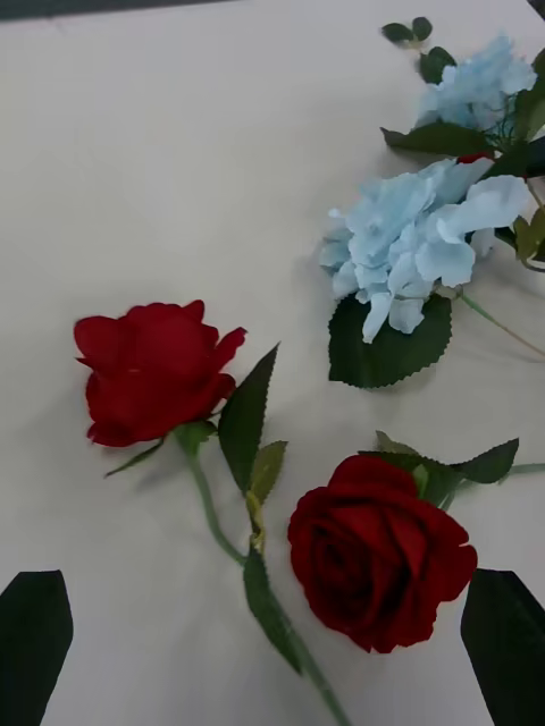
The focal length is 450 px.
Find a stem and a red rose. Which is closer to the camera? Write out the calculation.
Stem: at (468, 301), depth: about 40.9 cm
Red rose: at (366, 553), depth: about 21.7 cm
Depths: 21.7 < 40.9
Closer: red rose
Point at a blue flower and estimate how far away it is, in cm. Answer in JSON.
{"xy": [396, 245], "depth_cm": 28.7}
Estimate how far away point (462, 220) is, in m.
0.269
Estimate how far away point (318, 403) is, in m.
0.307
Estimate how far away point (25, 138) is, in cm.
29.4
